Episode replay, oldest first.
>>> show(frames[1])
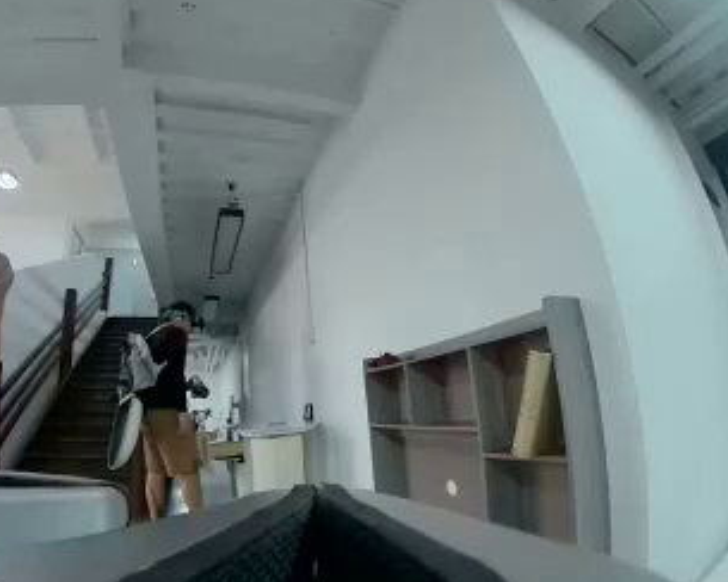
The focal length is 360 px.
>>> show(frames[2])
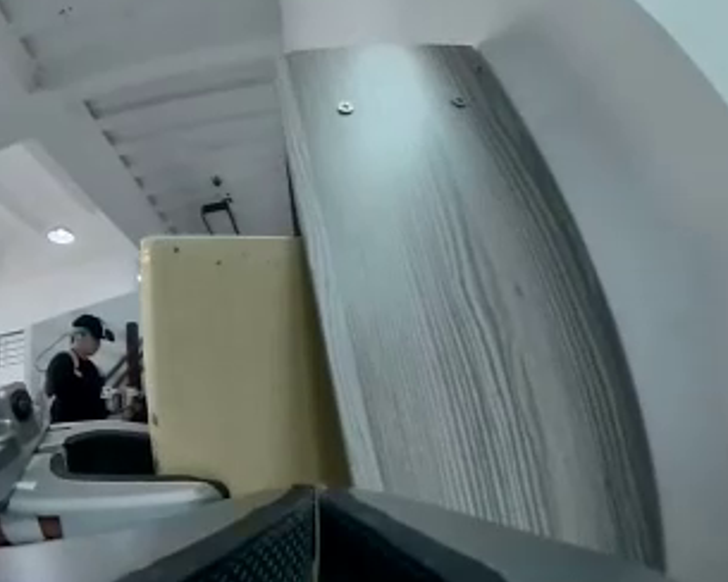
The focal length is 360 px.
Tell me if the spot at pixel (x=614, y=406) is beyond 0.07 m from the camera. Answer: Yes.
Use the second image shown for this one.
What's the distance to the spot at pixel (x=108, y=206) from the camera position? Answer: It's about 1.99 m away.
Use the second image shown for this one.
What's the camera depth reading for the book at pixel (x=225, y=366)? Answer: The depth is 0.15 m.
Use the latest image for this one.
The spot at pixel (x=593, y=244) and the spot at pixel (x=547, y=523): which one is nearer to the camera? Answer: Going with the spot at pixel (x=547, y=523).
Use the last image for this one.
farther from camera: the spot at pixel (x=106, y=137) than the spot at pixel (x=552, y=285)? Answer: Yes.
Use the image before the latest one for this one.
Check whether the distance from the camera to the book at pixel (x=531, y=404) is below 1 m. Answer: Yes.
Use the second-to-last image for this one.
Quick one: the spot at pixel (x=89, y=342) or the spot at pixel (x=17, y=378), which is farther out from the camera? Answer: The spot at pixel (x=89, y=342), by depth.
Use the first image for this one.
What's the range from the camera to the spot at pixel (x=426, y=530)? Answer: It's 0.08 m away.
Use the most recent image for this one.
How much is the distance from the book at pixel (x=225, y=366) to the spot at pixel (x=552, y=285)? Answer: 0.15 m
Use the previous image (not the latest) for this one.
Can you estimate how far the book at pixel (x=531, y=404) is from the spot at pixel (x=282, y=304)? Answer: Close to 2.71 m.
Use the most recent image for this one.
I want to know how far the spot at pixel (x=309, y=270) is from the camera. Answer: 0.15 m from the camera.
